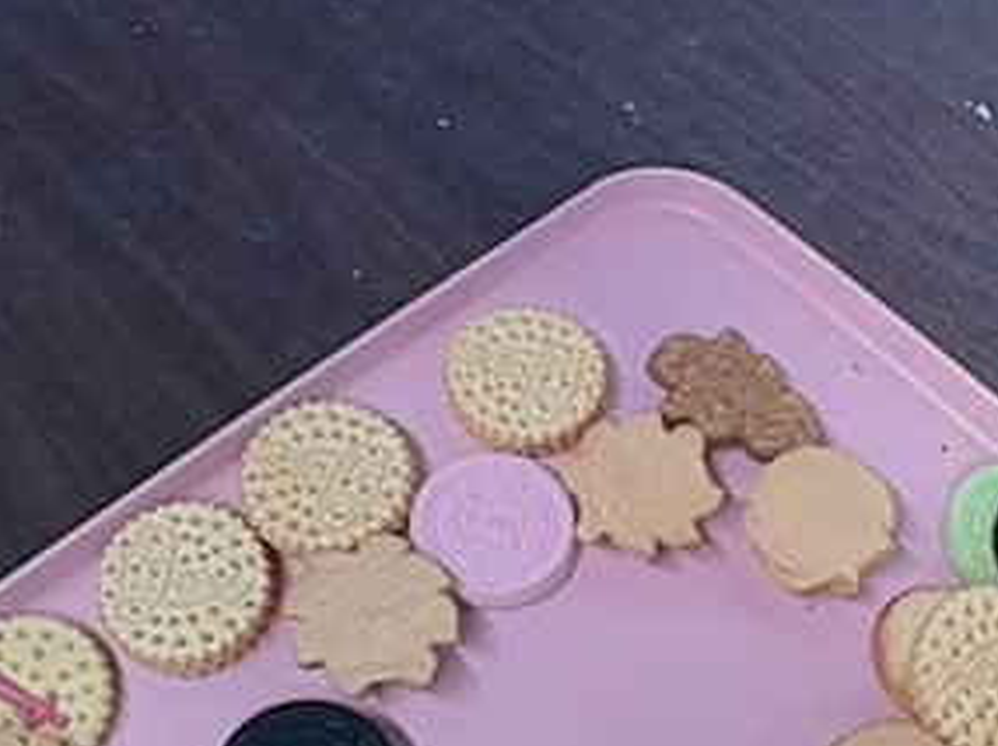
I'd like to know the width of the pale pink round cookie at pixel (488,516). In cm, please. Answer in a sentence.
=> It's about 4.5 cm across.
need distance the pale pink round cookie at pixel (488,516) to the pink tray at pixel (614,744)
In cm, please. Tell me briefly.
=> 7.0 cm
